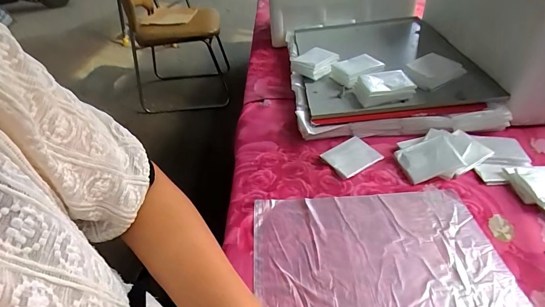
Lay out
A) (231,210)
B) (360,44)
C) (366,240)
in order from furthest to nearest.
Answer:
(360,44) > (231,210) > (366,240)

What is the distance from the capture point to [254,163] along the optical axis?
0.559 m

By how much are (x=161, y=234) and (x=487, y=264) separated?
36.9 centimetres

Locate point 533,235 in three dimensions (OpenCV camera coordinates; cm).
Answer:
(32.4, 10.2, 40.5)

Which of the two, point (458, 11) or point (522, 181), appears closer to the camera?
point (522, 181)

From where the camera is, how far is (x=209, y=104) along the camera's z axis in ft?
6.200

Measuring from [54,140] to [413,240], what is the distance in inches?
15.76

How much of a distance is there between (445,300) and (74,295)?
0.353 meters

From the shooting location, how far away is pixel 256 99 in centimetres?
73.6

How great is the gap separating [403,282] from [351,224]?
0.095 m

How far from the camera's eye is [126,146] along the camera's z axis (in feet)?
0.971

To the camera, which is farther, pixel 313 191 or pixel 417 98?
pixel 417 98

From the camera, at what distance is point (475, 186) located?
0.478 meters

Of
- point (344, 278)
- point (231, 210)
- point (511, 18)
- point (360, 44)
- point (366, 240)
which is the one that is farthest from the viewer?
point (360, 44)

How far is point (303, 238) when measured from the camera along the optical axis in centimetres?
42.9

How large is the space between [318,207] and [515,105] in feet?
1.253

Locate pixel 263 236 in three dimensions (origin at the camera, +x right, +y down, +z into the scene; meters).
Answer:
(-0.013, 0.112, 0.437)

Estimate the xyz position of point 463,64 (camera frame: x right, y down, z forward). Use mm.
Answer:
(347, -162, 592)

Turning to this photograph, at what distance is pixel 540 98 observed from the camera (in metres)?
0.531

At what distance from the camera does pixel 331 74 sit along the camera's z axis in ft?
2.229

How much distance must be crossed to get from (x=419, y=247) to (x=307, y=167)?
0.202 m

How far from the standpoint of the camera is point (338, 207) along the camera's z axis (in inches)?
18.31

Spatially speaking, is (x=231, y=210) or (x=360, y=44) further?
(x=360, y=44)
